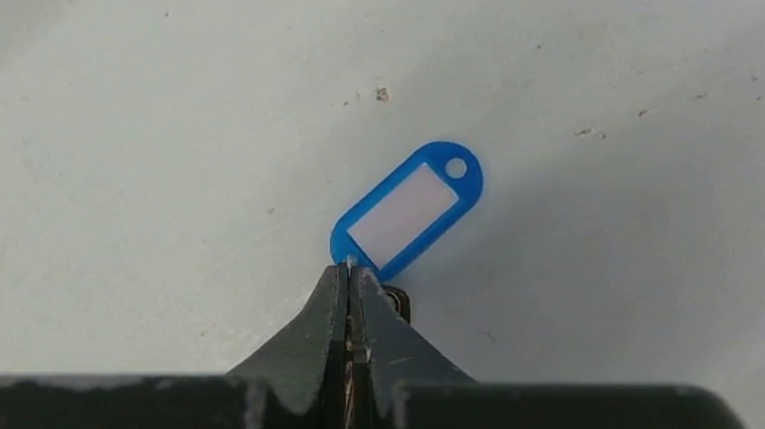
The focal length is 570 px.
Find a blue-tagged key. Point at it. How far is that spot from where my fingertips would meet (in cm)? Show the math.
Where the fingertips would meet: pixel (349, 279), depth ~ 14.9 cm
Blue-tagged key: pixel (403, 215), depth ~ 16.0 cm
Forward = object depth - fingertip depth = 16.0 - 14.9 = 1.1 cm
Right of the fingertips ~ 1.5 cm
Down from the fingertips ~ -1.7 cm
Distance = sqrt(forward**2 + right**2 + down**2) = sqrt(1.1**2 + 1.5**2 + (-1.7)**2) = 2.5 cm
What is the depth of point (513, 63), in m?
0.16
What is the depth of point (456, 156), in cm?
15.9
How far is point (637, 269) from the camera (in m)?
0.15
